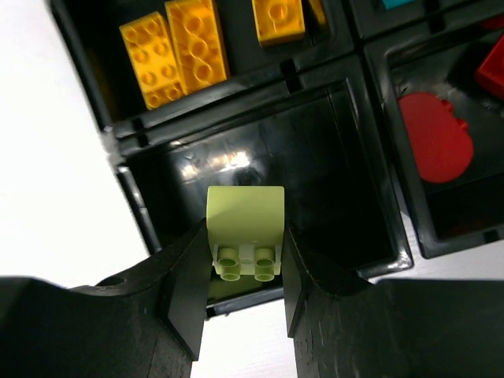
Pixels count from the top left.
Should a hand pushing the red lego at (439, 139) toward the gripper rest on its left side, camera's view?
Answer:
no
Which direction should the pale green block at (246, 216) be pushed, toward the camera or away from the camera, so it ends up the same distance from the lens as the red lego at (439, 139)?
Answer:
away from the camera
Which direction, as seen by the camera, would carry the red lego at (439, 139) toward the pale green block at (246, 216) rather than away from it: right or left?
Answer:
left
